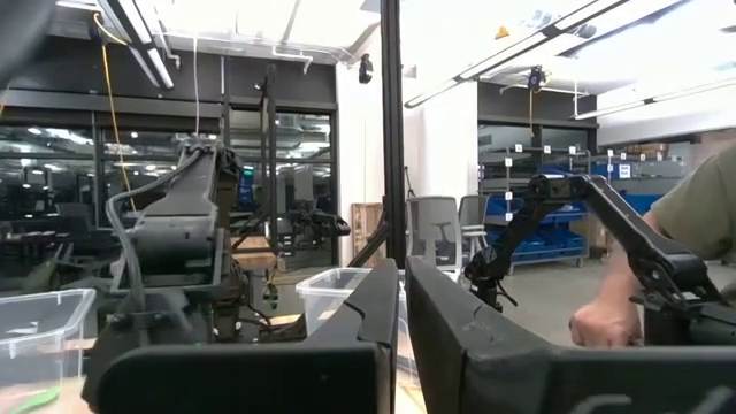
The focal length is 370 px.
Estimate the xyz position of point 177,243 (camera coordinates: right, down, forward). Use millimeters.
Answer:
(-168, 28, 322)

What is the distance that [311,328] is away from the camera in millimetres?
633

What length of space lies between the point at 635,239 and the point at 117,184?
4861mm

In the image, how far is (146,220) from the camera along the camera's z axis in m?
0.331

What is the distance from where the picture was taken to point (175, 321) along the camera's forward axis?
29.9 centimetres

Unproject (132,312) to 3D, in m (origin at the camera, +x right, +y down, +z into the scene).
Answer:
(-0.189, 0.081, 0.293)

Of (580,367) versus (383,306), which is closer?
(580,367)

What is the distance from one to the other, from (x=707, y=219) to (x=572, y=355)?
0.778 m

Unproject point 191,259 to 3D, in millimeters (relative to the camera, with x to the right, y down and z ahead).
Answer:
(-157, 43, 326)

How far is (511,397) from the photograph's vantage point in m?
0.045

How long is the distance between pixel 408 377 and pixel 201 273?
0.375 m

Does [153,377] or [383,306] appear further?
[383,306]

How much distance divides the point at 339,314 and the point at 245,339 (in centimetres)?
74.0

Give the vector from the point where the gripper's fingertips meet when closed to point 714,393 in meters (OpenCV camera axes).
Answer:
(0.024, -0.001, -0.072)

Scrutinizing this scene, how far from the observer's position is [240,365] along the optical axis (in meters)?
0.035

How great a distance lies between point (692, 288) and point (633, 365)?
56.5 cm

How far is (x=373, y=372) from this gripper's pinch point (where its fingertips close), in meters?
0.076

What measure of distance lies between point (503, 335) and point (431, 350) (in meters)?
0.019

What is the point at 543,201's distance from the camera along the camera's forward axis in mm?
708

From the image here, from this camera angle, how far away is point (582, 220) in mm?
5013

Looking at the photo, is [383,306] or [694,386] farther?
[383,306]

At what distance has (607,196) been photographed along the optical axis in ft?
1.866

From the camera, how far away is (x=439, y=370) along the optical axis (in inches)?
2.83

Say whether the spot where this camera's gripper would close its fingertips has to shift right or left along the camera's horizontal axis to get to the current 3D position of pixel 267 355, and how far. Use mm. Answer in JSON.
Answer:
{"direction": "left", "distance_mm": 20}
